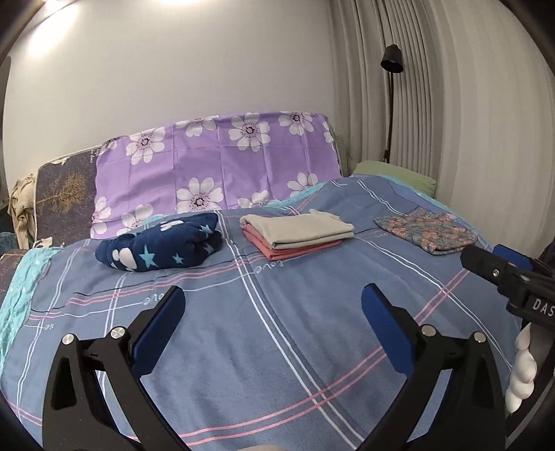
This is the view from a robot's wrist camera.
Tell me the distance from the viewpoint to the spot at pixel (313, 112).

About 1288 mm

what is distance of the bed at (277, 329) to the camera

About 301 mm

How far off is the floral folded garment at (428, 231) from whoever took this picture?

About 482 mm

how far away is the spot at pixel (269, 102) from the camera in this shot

About 1256 mm

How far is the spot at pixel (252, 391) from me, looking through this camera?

About 204 mm

